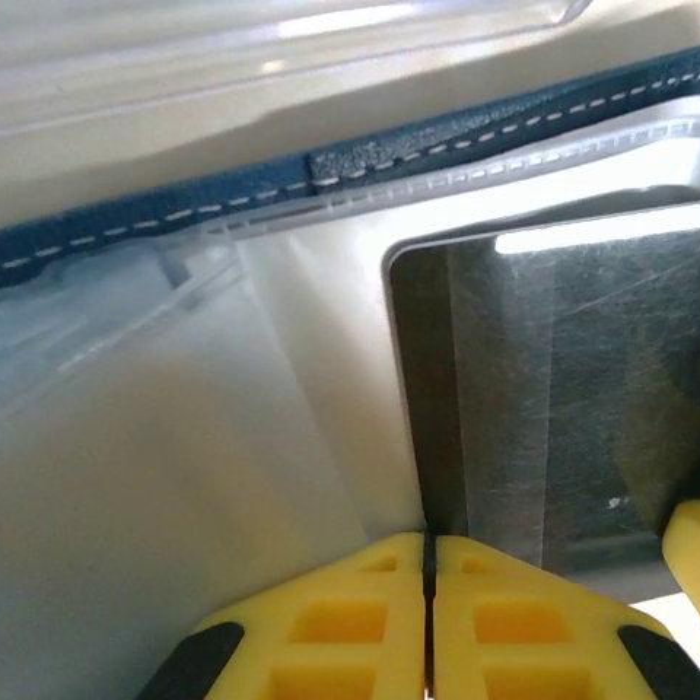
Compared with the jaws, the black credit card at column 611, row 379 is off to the right.
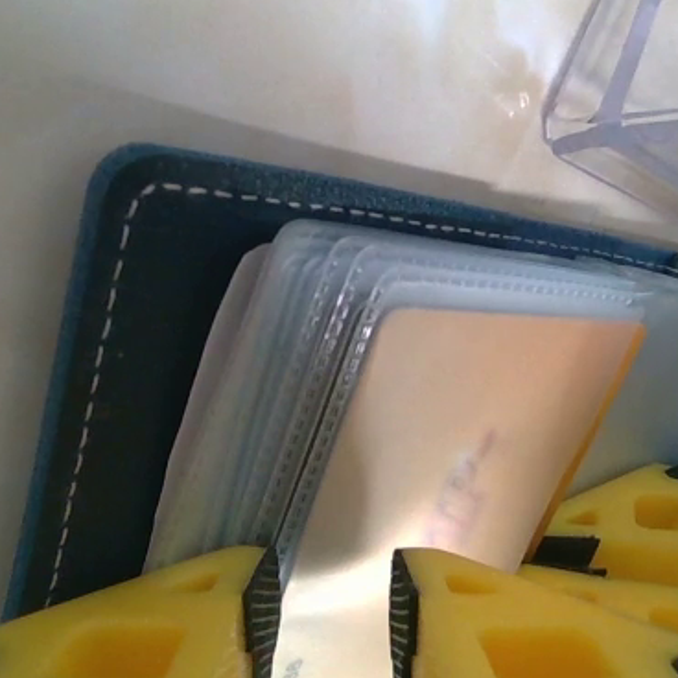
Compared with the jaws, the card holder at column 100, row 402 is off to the left.
